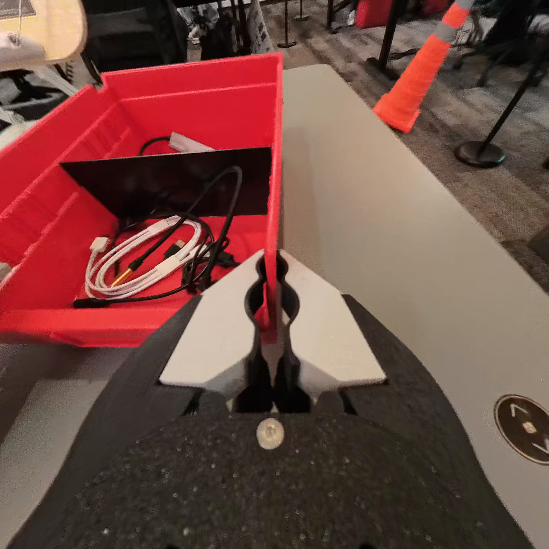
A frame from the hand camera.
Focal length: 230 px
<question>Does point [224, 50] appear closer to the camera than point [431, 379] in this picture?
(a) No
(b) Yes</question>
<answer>a</answer>
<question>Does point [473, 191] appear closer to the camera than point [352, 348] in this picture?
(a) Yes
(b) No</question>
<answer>b</answer>
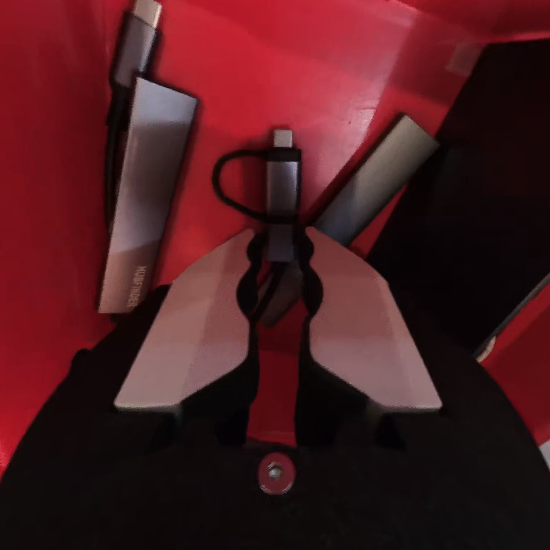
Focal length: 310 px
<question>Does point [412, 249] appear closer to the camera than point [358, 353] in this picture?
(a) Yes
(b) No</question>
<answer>b</answer>
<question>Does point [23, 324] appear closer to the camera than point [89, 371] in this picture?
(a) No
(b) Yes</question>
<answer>a</answer>
